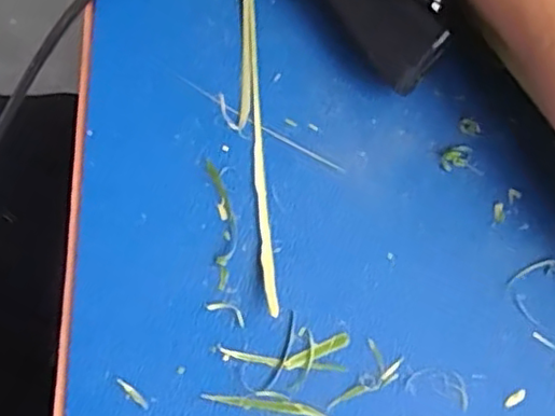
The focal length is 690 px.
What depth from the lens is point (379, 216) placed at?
11.14 inches

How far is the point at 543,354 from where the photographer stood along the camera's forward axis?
276mm

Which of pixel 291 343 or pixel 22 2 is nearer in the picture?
pixel 291 343

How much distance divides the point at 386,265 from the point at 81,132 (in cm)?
13.6

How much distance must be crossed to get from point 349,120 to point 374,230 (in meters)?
0.047

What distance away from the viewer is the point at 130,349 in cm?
26.7

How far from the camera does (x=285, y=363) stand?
0.269 meters

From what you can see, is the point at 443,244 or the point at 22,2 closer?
the point at 443,244

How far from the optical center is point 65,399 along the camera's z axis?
0.863ft

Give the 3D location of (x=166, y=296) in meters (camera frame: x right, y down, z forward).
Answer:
(-0.044, 0.035, 0.272)

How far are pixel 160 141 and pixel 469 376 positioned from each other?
0.154 meters

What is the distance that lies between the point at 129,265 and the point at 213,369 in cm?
5.2

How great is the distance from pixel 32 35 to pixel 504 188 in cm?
106.3

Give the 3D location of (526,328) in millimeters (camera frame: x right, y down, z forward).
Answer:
(99, 48, 277)

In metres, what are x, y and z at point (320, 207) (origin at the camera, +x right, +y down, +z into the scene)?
(0.018, 0.000, 0.283)

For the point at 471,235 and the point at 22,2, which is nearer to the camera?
the point at 471,235

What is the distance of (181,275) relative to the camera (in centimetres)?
27.4

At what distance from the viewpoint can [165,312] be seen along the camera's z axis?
10.69 inches

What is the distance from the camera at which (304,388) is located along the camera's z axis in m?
0.268

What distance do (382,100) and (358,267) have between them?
0.071 meters

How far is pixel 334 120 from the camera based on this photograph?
28.9 centimetres
